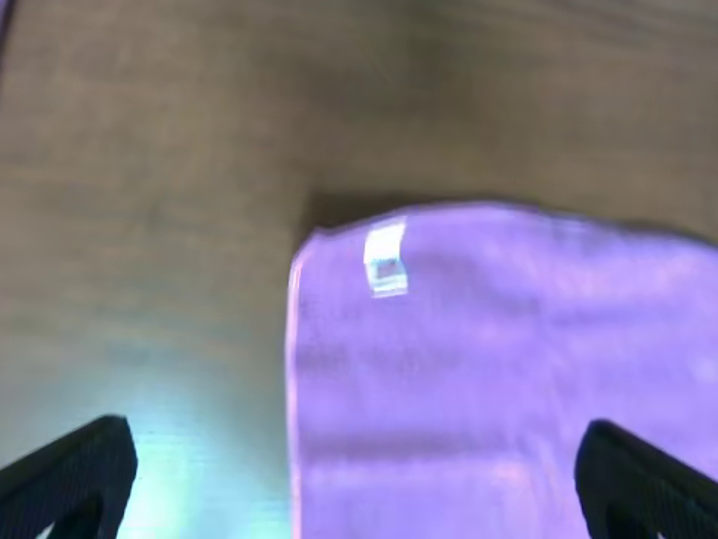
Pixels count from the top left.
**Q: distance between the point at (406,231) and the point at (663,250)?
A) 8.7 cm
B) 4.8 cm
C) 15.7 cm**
C)

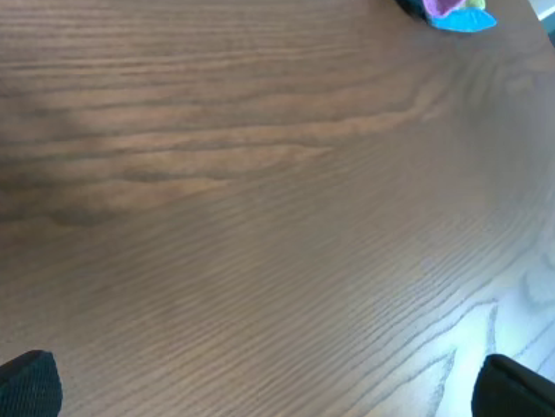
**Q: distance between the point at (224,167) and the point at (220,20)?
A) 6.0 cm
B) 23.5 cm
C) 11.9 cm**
C)

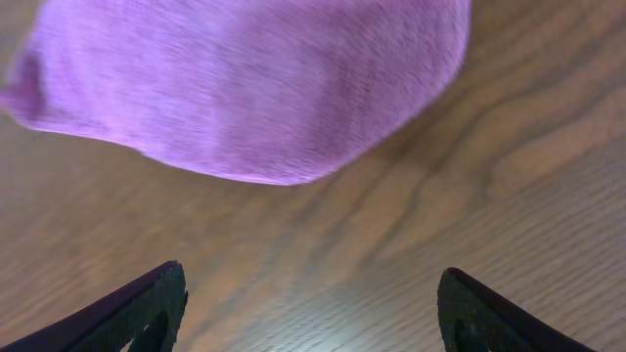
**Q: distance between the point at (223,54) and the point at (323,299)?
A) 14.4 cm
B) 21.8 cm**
A)

